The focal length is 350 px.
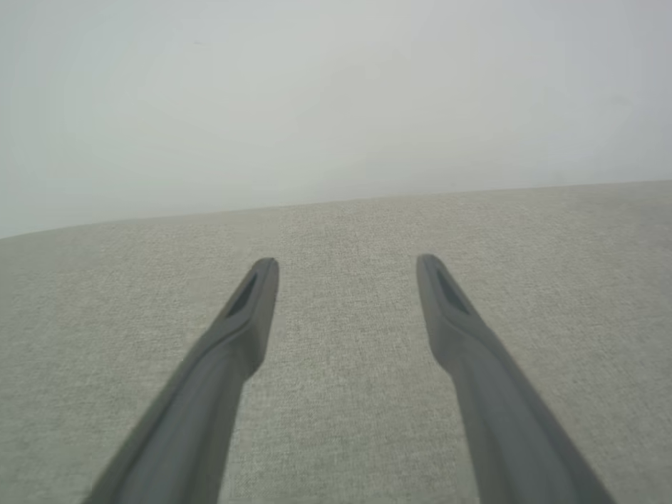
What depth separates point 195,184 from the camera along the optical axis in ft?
1.85

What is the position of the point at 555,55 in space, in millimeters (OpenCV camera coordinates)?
(330, -296, 478)

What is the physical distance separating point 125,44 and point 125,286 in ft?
1.19

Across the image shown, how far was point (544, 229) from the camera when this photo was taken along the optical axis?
1.015 ft

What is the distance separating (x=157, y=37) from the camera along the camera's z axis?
0.45 meters

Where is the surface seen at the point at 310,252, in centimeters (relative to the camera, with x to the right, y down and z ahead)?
(-2.1, 0.0, 30.1)

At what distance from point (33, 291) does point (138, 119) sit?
12.45 inches

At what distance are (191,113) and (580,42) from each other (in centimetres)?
58.6

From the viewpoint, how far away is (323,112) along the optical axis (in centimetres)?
51.0

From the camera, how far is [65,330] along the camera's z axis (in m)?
0.24

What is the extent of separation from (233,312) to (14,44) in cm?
60.6

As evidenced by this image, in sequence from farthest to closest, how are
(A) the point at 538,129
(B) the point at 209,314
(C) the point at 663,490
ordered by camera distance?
(A) the point at 538,129 → (B) the point at 209,314 → (C) the point at 663,490

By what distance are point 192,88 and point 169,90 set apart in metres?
0.03

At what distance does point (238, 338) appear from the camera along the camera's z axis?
0.08 metres

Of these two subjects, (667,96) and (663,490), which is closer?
(663,490)

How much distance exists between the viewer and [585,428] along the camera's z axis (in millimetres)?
159

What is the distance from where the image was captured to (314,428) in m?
0.17

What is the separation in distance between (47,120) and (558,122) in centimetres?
78.0

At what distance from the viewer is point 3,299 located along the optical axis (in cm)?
28.1

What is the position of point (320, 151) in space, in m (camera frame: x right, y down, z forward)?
(-0.024, -0.157, 0.540)

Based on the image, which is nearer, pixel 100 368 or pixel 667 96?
pixel 100 368

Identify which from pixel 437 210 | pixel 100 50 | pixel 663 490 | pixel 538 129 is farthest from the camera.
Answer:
pixel 538 129
